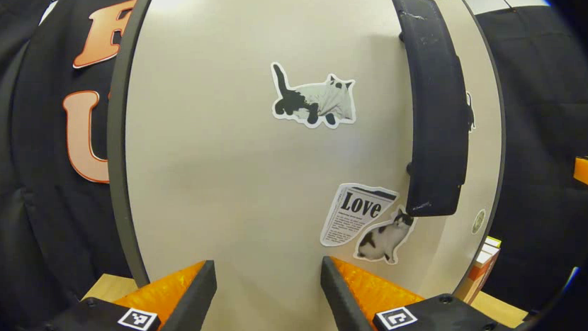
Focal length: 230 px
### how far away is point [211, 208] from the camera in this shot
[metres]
0.158m

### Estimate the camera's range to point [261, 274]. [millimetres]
167mm

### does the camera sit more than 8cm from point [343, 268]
yes

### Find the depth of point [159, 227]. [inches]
6.2in

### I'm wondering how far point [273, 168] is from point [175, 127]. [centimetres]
8.1cm

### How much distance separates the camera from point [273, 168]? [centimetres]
15.7cm

